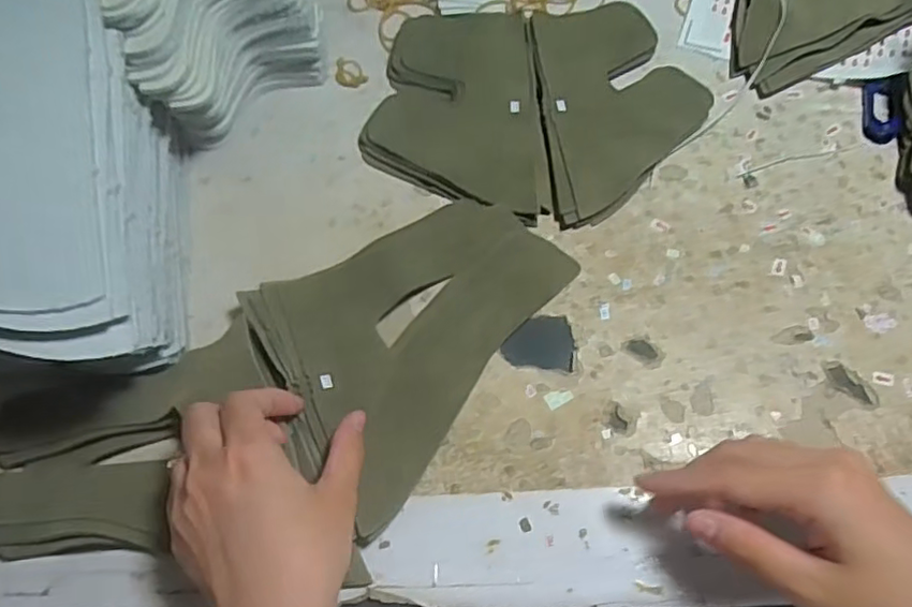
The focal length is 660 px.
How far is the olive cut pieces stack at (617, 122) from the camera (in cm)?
42.0
